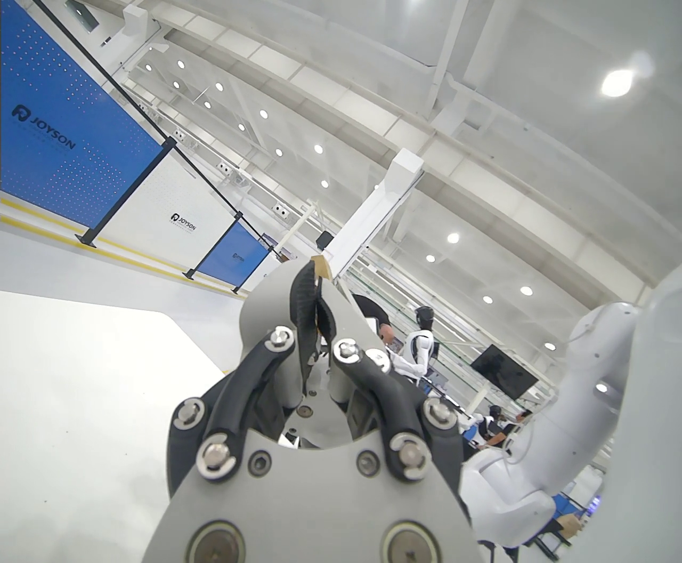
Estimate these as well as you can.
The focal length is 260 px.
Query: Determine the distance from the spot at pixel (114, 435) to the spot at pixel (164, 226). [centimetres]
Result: Approximately 289.2 cm.
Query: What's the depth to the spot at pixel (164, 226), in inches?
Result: Approximately 105.7 in.
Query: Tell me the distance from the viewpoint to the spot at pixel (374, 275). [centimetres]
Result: Approximately 684.4 cm.
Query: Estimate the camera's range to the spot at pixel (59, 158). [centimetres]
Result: Approximately 155.0 cm.
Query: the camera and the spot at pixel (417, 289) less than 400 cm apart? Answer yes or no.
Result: No.
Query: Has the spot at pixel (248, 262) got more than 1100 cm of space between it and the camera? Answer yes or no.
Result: No.
